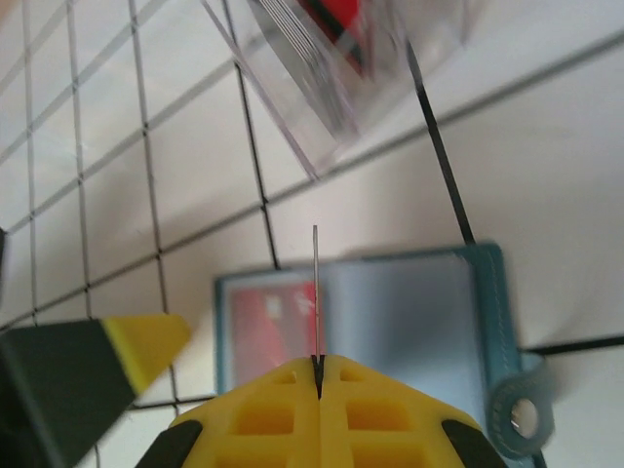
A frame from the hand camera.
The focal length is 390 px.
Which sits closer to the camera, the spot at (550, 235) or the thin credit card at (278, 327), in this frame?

The spot at (550, 235) is nearer the lens.

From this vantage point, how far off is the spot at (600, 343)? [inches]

Approximately 5.2in.

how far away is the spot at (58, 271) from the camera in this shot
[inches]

It's 13.9in away.

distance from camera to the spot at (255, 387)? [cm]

Its depth is about 7.5cm.

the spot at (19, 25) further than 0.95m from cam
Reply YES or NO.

NO

